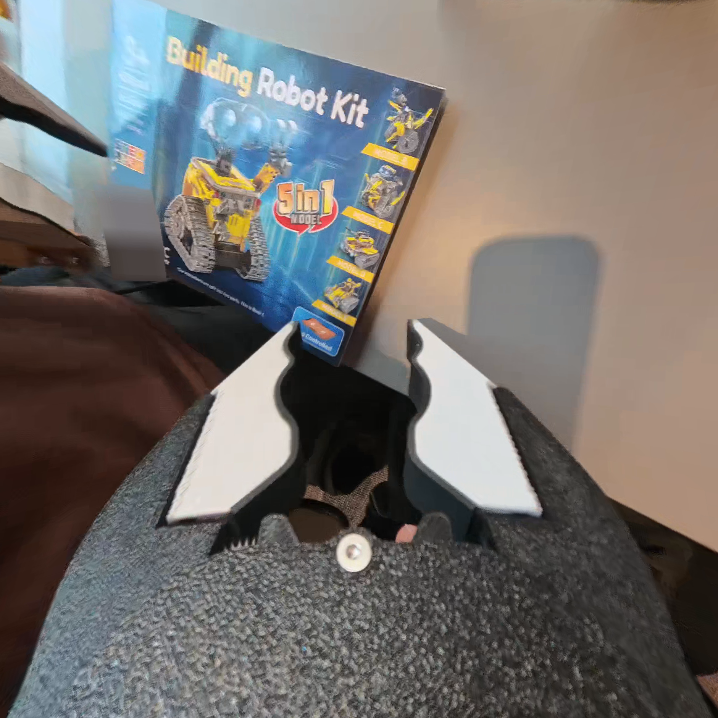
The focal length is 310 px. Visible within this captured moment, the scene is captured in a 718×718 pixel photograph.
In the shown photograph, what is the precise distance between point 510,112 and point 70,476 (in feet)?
0.946

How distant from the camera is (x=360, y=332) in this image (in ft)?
0.538

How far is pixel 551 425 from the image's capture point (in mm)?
142

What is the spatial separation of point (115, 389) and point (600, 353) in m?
0.294

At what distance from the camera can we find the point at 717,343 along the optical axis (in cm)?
11.3

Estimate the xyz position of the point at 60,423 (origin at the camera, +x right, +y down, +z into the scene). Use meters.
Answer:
(-0.186, 0.040, 0.191)

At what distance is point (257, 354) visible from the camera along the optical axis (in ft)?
0.360

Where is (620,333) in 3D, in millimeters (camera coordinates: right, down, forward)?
(104, -11, 123)

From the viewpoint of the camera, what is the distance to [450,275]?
14.0 centimetres

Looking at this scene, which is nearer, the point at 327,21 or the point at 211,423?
the point at 211,423

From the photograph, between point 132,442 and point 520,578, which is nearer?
point 520,578

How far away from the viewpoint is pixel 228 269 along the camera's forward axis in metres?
0.178

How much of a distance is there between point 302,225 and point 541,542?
0.504 feet

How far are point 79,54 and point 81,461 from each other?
248 millimetres

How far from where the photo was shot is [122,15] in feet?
0.511

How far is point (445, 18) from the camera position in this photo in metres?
0.116

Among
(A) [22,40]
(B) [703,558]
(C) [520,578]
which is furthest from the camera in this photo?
(B) [703,558]

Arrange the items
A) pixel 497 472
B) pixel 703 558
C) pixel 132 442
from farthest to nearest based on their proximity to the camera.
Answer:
pixel 703 558 → pixel 132 442 → pixel 497 472

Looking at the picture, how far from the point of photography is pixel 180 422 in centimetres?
8.2

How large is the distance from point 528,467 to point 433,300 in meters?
0.091

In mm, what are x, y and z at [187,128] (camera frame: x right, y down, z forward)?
(-92, -124, 162)

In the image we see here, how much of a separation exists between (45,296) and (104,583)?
258mm
